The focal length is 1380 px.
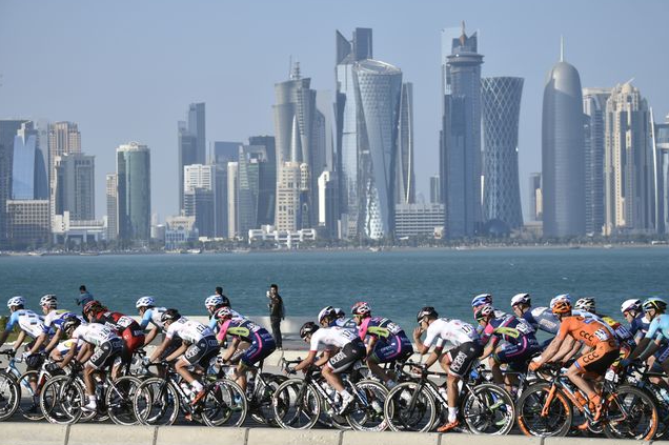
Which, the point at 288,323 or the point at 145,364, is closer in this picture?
the point at 145,364

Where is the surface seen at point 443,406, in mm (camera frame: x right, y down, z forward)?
(1391, 2352, 17588)

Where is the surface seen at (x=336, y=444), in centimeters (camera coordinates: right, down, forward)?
(2, 265, 1644)

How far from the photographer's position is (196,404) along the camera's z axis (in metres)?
18.2

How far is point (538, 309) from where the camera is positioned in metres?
19.4

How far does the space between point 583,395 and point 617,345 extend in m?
0.83

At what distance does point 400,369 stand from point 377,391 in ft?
2.42

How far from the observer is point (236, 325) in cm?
1862

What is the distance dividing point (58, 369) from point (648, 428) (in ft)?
26.9

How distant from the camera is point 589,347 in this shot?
16922 mm

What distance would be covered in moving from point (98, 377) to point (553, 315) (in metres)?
6.34

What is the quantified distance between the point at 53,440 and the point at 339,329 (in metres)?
3.91

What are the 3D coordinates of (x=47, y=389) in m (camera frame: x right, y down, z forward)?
(-3.94, 2.30, 18.94)

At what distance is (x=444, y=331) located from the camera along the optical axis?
57.5ft

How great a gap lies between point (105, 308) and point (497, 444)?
7326mm

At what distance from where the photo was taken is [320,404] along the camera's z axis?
1802cm

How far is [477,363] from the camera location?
1780 centimetres

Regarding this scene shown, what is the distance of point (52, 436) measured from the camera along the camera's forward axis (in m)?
17.2

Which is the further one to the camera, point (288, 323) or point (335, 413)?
point (288, 323)

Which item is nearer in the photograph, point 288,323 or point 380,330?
point 380,330

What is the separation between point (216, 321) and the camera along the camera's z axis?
19792 millimetres
